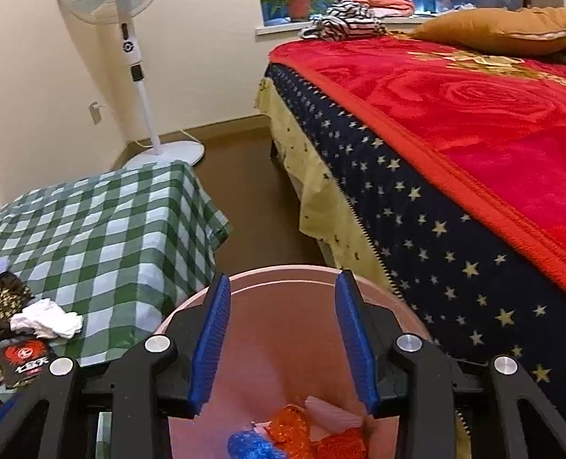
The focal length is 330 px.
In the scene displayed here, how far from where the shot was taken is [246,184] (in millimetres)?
1234

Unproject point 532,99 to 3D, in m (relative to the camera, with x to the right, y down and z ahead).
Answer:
(0.287, -0.141, 0.279)

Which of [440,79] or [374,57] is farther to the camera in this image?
[374,57]

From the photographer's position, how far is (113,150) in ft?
4.42

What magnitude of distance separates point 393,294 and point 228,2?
1.48 metres

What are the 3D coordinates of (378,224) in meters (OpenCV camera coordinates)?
(0.091, -0.004, 0.308)

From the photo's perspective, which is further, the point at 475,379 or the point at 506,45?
the point at 506,45

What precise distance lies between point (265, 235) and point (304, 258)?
0.16 m

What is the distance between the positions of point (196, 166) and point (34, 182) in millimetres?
747

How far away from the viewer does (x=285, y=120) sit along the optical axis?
75.3 cm

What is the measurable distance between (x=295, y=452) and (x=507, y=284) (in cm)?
36.8

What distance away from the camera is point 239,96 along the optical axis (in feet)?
4.99

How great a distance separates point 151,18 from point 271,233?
112.0cm

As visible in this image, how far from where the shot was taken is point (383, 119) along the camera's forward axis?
0.30 m

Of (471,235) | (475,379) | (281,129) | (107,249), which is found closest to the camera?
(475,379)

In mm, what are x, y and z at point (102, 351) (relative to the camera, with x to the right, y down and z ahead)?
(-161, 113, 253)

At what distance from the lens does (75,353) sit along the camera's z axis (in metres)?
0.26

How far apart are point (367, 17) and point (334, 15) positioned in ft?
0.32

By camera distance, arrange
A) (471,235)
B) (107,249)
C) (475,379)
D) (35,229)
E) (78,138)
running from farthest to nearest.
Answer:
1. (78,138)
2. (35,229)
3. (107,249)
4. (471,235)
5. (475,379)

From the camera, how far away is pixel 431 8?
1863mm

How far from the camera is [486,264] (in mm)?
167

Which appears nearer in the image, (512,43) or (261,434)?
(261,434)

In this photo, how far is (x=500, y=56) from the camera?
0.53m
